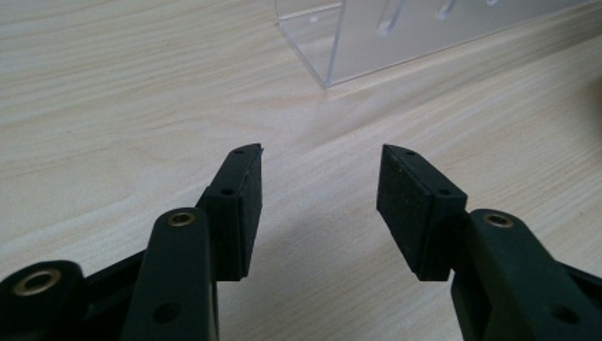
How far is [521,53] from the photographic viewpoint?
213 millimetres

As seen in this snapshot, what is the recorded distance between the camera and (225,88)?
17.6 centimetres

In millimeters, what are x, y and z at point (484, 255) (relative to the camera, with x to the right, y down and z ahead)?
(36, 17, 60)

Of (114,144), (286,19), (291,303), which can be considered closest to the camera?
(291,303)

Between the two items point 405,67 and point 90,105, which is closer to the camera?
point 90,105

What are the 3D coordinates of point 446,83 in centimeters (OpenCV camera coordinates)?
(9.1, -5.5, 19.3)

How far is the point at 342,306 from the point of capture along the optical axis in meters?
0.123

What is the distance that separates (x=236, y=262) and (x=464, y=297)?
5.5 centimetres

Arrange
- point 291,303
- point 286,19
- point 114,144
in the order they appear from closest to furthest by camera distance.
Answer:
point 291,303 < point 114,144 < point 286,19

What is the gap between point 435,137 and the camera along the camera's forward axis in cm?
17.1

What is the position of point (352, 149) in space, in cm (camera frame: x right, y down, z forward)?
(2.7, -1.1, 16.3)

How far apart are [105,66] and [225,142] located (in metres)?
0.090

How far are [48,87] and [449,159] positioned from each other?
22.0 centimetres

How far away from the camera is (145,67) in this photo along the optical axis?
0.180m

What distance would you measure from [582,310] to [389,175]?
0.057m

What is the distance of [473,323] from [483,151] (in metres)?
0.129

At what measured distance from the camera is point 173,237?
0.217 feet

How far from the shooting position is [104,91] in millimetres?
168

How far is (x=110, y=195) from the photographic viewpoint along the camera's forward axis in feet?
0.459

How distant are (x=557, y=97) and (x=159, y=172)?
0.785ft

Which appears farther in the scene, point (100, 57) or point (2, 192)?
point (100, 57)

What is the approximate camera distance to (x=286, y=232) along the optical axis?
0.454ft
